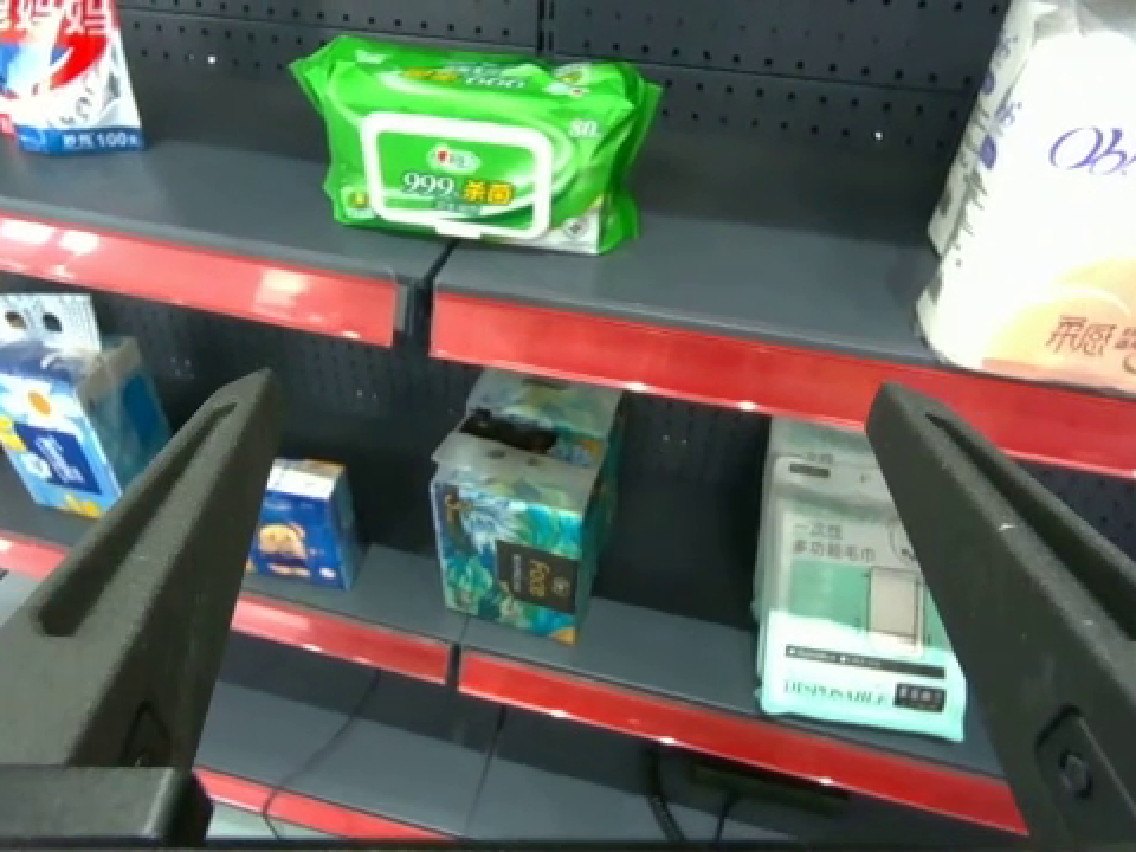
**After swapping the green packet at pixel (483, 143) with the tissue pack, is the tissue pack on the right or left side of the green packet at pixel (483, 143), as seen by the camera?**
Right.

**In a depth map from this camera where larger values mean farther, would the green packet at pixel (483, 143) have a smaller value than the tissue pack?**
Yes.

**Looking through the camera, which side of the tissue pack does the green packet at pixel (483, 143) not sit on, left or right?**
Left.

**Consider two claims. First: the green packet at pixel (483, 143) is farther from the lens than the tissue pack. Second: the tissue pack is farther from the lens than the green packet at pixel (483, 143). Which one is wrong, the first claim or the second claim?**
The first claim.

